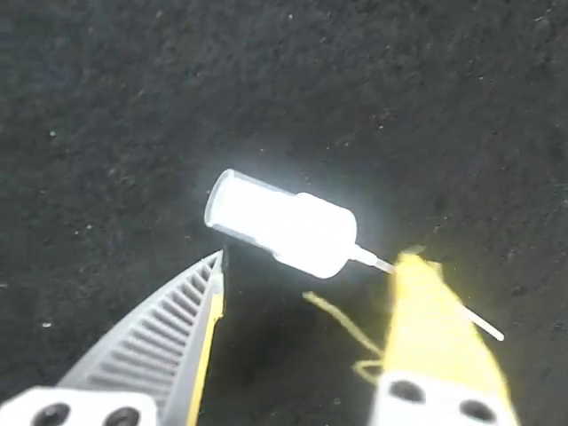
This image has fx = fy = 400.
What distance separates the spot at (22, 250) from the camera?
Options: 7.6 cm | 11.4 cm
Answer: 11.4 cm
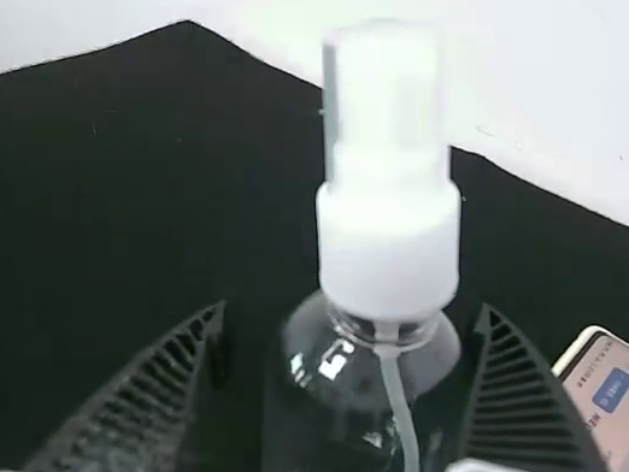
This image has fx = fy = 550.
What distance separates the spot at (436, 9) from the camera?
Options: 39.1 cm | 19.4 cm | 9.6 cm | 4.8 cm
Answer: 39.1 cm
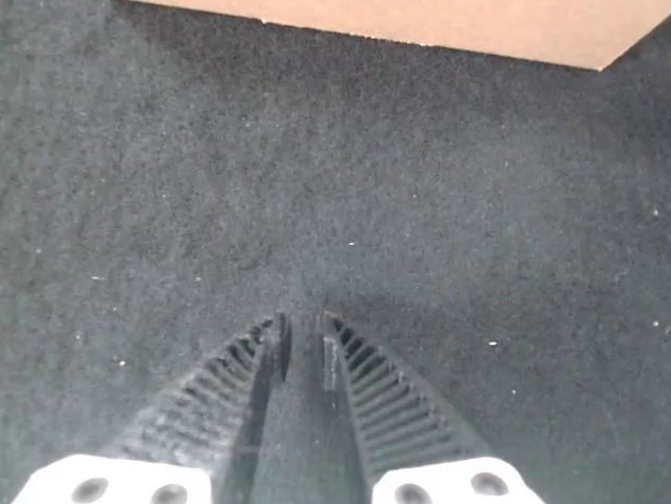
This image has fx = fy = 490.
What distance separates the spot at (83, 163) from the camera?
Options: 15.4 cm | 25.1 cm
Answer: 15.4 cm
